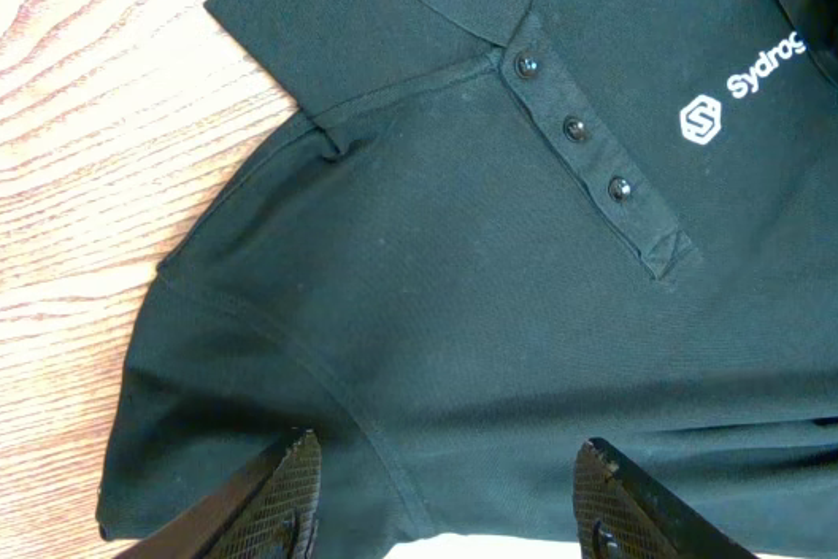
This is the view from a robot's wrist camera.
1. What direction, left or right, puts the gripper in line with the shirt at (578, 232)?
right
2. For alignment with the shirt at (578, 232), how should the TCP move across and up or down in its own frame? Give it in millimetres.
right 66 mm and down 26 mm
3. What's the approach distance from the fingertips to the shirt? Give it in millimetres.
about 180 mm
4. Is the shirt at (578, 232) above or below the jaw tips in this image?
above
